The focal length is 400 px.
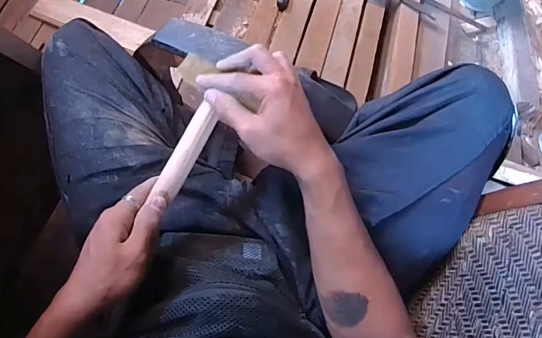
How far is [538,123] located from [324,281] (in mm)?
1362

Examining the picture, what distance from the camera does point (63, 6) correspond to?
3.583ft

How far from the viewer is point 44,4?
1.10 meters

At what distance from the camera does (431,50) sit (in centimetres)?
122.0

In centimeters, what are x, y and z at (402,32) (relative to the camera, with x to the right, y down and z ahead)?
(42.4, -42.9, 116.2)

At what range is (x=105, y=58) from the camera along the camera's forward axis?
21.07 inches

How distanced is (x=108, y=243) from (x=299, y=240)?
8.16 inches

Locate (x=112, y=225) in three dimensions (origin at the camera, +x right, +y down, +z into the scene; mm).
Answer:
(-148, 58, 350)

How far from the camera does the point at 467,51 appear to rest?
136.0 centimetres

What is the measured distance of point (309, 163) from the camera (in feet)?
1.25

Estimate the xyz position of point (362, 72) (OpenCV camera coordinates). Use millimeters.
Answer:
(265, -274, 1097)

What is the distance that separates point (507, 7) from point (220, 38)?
1418 millimetres

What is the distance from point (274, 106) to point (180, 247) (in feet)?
0.63

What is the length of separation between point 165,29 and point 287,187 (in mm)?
268

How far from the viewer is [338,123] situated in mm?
483

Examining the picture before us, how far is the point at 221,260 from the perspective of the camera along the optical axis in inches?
16.57

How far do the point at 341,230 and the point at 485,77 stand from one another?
25.4cm

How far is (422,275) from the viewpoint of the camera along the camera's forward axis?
0.46 metres
